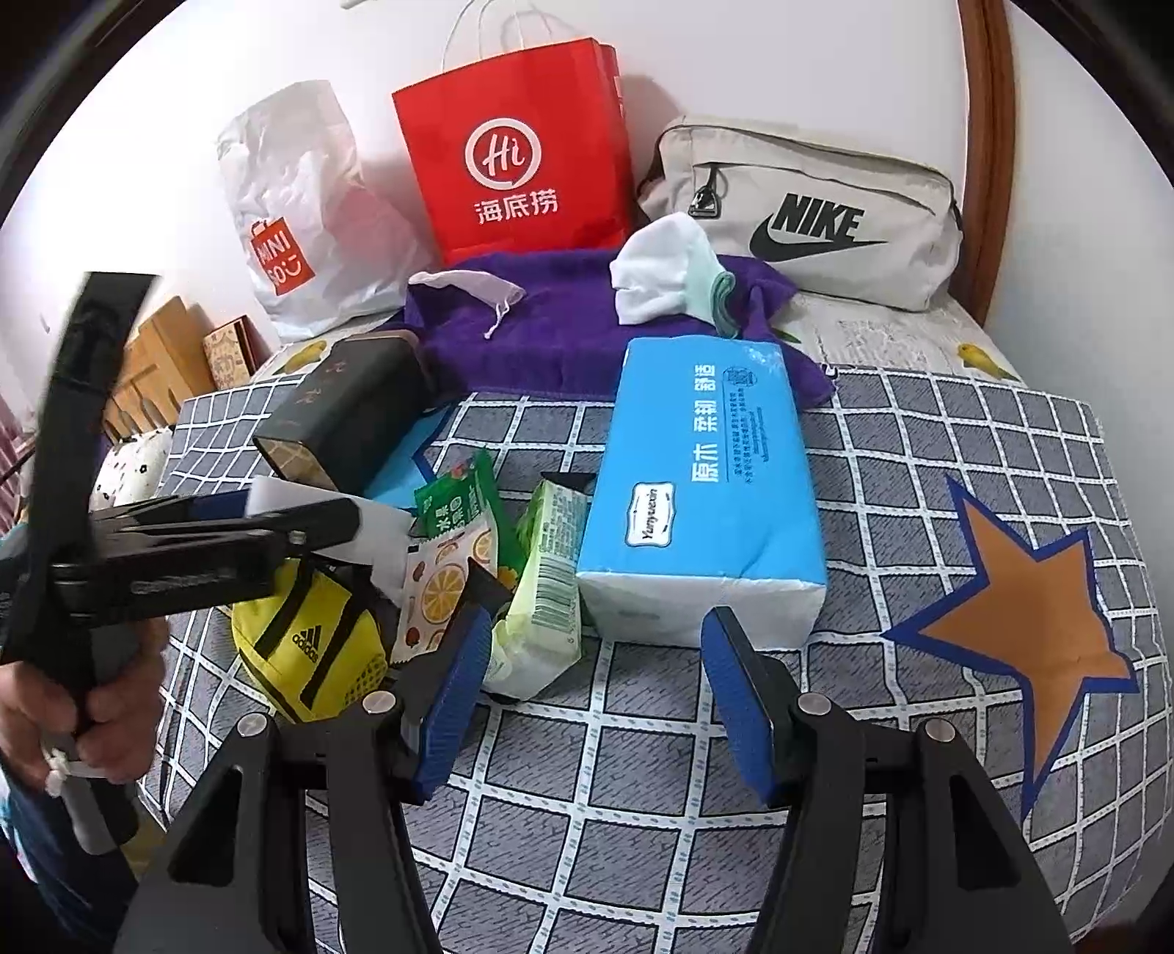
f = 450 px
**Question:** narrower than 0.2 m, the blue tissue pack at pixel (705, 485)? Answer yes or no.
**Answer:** yes

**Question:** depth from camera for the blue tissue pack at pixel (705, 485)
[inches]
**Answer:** 6.4 in

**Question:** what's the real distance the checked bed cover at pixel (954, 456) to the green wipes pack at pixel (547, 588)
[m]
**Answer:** 0.266 m

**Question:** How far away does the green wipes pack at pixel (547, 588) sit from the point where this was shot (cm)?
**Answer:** 14.5 cm

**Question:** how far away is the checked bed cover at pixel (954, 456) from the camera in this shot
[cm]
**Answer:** 22.4 cm

